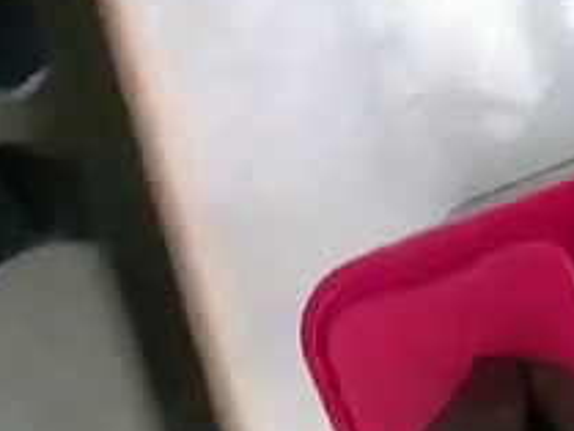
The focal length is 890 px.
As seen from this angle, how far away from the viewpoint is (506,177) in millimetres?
174

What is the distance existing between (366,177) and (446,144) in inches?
0.72

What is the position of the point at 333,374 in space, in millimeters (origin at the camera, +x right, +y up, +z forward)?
(6, -20, 112)

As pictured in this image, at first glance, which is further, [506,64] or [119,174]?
[119,174]

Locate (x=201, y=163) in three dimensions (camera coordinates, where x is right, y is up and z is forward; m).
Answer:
(-0.017, 0.011, 0.199)

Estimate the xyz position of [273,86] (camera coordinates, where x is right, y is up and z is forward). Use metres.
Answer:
(-0.002, 0.027, 0.190)

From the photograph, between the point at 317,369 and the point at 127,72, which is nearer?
the point at 317,369

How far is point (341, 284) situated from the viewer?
0.111 meters

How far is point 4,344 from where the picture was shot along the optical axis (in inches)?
48.83

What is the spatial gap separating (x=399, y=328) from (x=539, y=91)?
80mm

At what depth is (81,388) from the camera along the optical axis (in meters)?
1.210

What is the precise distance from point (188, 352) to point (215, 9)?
0.248 feet

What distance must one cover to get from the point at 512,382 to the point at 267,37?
0.114 meters

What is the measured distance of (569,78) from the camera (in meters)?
0.166

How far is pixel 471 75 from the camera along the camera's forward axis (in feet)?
0.569

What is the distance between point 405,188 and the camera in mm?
182

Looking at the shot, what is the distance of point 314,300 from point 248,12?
9.3cm

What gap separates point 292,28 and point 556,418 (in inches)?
4.79

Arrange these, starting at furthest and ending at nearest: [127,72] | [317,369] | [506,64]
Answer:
[127,72], [506,64], [317,369]

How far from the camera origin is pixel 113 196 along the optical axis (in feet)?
0.683

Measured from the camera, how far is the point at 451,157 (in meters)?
0.178

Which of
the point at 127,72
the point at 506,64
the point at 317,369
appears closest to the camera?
the point at 317,369
